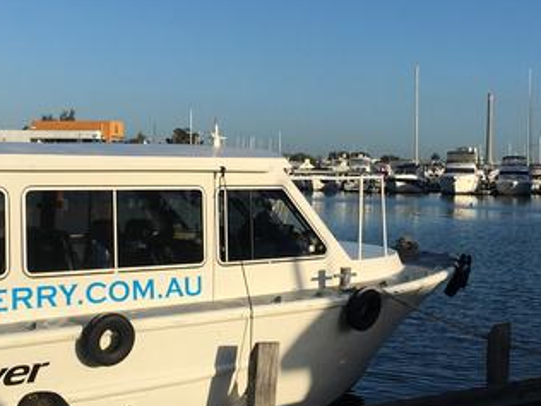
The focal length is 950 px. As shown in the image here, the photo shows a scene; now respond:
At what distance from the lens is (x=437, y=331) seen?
17.4 m

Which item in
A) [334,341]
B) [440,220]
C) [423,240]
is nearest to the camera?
[334,341]

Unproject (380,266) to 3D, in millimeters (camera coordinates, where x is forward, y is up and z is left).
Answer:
(9434, -627, -1093)

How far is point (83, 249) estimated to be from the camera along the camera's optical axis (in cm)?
747

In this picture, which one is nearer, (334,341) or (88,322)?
(88,322)

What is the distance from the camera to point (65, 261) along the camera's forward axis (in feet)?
24.2

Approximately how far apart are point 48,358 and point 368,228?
36.5 meters

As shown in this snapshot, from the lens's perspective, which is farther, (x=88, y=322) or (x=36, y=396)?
(x=88, y=322)

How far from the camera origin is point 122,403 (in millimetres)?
7369

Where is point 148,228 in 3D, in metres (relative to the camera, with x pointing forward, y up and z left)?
(7.81, -0.21, 1.01)

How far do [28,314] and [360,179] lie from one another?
3.52 m

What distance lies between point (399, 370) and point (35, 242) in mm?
8649

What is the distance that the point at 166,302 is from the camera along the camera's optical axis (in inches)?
306

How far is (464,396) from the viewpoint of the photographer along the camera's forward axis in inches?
330

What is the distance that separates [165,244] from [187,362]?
0.99m

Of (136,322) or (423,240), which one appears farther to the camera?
(423,240)

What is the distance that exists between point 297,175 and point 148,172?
206cm

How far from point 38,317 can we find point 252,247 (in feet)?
6.72

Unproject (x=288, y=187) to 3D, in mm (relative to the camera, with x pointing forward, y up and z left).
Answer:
(8594, 139, -162)

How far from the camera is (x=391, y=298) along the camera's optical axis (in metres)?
9.05

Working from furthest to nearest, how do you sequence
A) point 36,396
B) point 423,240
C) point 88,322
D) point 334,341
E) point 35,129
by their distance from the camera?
point 423,240 > point 35,129 > point 334,341 > point 88,322 > point 36,396

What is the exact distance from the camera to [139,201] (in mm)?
7801

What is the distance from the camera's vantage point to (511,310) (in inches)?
848
